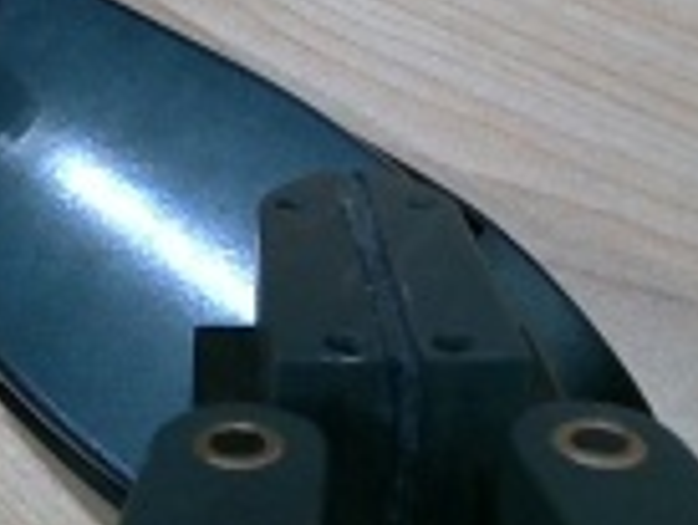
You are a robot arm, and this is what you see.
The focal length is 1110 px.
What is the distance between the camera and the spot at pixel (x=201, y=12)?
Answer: 16.1 cm
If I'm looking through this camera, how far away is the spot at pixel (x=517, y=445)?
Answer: 7.2 cm
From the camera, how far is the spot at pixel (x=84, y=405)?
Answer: 11.6 cm
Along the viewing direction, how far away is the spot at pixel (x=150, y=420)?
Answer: 9.8 cm
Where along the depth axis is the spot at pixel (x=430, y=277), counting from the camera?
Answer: 8.6 cm
